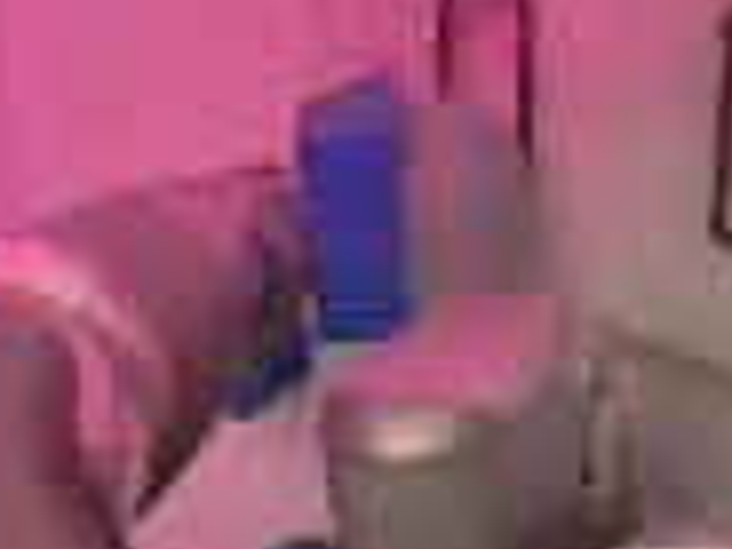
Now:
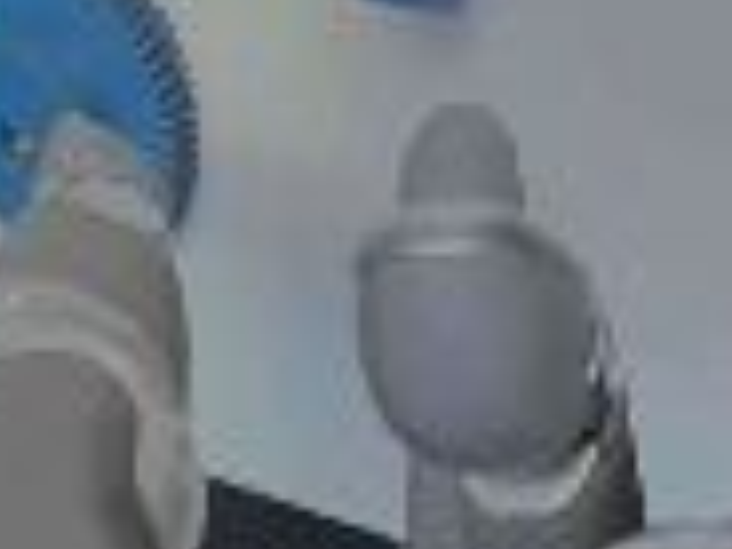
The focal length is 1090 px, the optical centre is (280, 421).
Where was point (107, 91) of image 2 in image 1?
out of view
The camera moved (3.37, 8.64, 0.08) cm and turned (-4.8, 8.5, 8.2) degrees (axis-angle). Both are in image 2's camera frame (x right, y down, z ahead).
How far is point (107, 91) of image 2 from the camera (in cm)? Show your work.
In image 1: out of view, so can't triangulate
Estimated depth ≈ 21.4 cm
